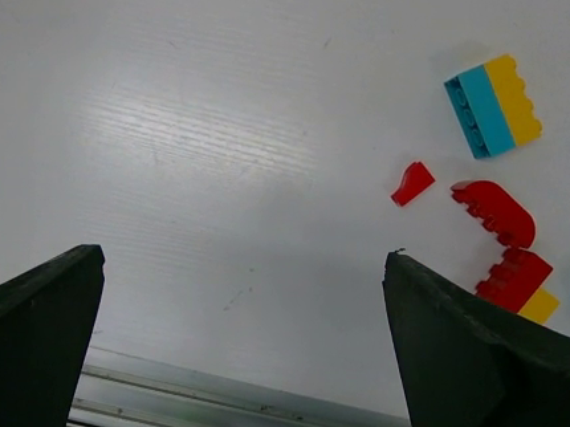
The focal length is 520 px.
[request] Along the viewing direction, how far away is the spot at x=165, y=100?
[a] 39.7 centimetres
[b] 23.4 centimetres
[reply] [a]
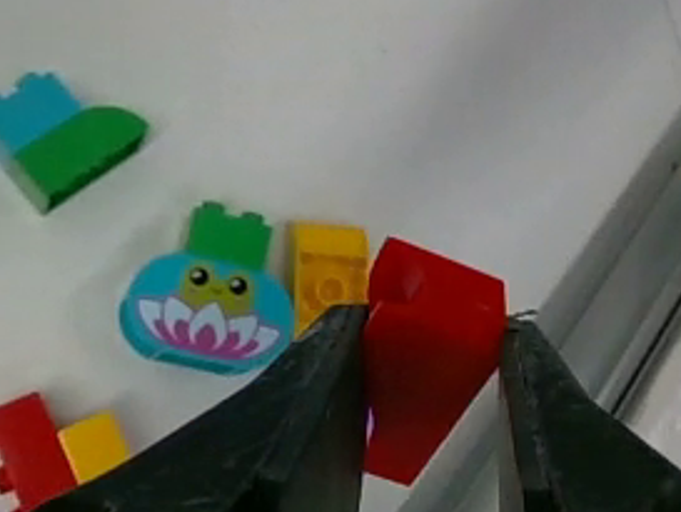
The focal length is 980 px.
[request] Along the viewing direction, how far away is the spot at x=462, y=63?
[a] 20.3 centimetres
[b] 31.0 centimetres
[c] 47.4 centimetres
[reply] [c]
